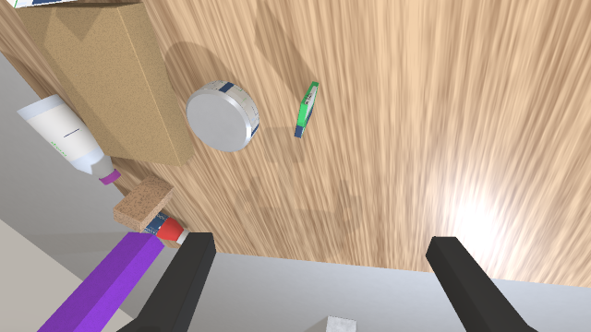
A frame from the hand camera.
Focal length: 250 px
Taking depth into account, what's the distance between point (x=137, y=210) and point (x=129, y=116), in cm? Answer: Approx. 16.1 cm
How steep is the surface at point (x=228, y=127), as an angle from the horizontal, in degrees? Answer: Approx. 0°
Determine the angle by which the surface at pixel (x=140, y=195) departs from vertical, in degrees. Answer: Approx. 0°
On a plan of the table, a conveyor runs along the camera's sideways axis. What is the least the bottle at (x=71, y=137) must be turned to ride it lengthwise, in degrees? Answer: Approx. 68°
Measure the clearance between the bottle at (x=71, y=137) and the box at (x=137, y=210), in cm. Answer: Approx. 4.0 cm
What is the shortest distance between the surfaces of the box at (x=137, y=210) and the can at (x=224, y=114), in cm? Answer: Approx. 17.5 cm
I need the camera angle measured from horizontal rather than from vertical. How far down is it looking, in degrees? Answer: Approx. 49°
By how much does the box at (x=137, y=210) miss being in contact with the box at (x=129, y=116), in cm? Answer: Approx. 6.4 cm
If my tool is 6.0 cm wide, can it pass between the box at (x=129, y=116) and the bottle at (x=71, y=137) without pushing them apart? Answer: No
